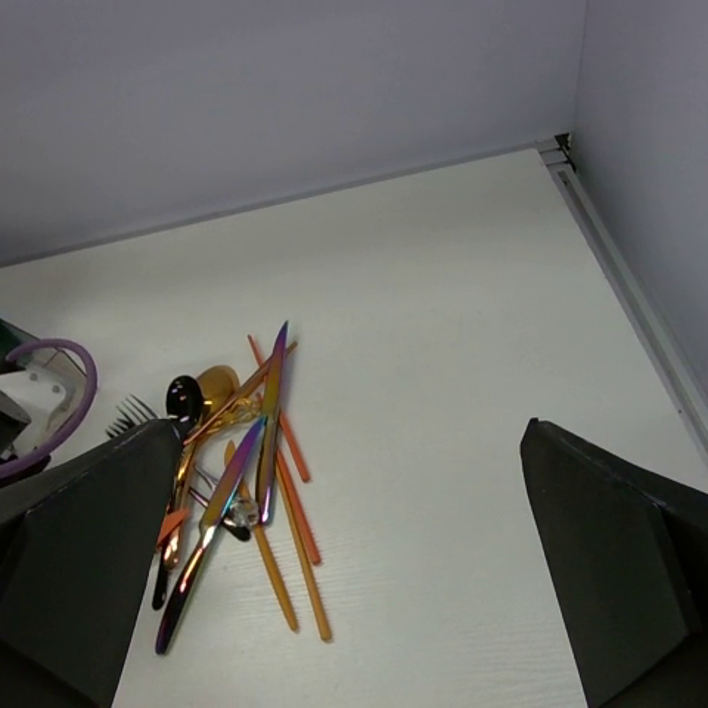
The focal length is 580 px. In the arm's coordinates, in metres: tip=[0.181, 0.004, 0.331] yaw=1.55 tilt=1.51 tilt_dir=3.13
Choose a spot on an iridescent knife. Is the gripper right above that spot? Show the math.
Iridescent knife: pixel (226, 487)
Going straight down, the gripper lands at: (436, 661)
Error right in the picture ≈ -0.174 m
Error up in the picture ≈ 0.144 m
Picture right, in the arm's axes = (cos(yaw), sin(yaw)) = (cos(1.55), sin(1.55)) = (0.021, 1.000)
Picture up, in the arm's axes = (-sin(yaw), cos(yaw)) = (-1.000, 0.021)
Move = error right × picture right + error up × picture up = -0.174 × (0.021, 1.000) + 0.144 × (-1.000, 0.021) = (-0.148, -0.171) m
New position = tip + move = (0.181, 0.004) + (-0.148, -0.171) = (0.033, -0.167) m
Distance to move = √((-0.148)² + (-0.171)²) = 0.226 m
Lined up (within 0.02 m)? 0.226 ≥ 0.02, so no
